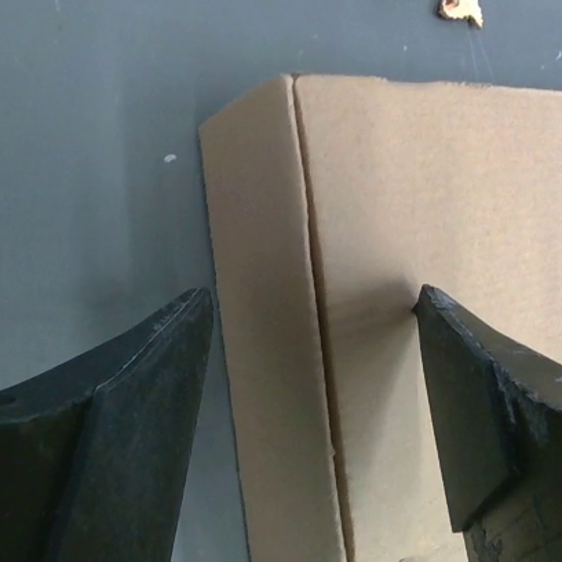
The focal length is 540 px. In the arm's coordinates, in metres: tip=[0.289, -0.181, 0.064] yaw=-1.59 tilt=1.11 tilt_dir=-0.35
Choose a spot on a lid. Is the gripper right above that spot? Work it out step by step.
Lid: pixel (522, 247)
Going straight down, the gripper lands at: (311, 301)
Offset right in the picture ≈ 0.075 m
Offset up in the picture ≈ 0.018 m
Picture right, in the arm's axes = (cos(yaw), sin(yaw)) = (cos(-1.59), sin(-1.59)) = (-0.019, -1.000)
Picture up, in the arm's axes = (-sin(yaw), cos(yaw)) = (1.000, -0.019)
Move = offset right × picture right + offset up × picture up = 0.075 × (-0.019, -1.000) + 0.018 × (1.000, -0.019) = (0.017, -0.075) m
New position = tip + move = (0.289, -0.181) + (0.017, -0.075) = (0.306, -0.256) m
Length of the move = √(0.017² + (-0.075)²) = 0.077 m
Lined up (within 0.02 m)? 0.077 ≥ 0.02, so no
